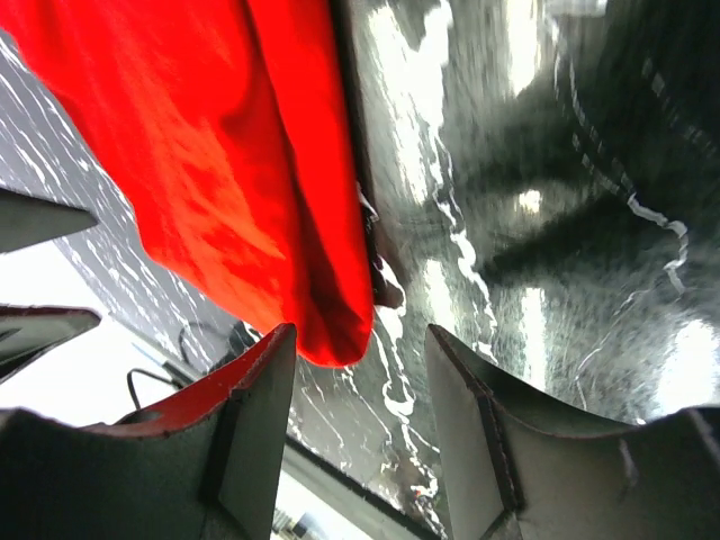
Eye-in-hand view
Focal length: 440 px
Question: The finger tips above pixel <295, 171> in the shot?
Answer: No

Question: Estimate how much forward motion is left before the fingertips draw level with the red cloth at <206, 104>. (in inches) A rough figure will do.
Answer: Approximately 2 in

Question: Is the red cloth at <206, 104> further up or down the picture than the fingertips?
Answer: Up

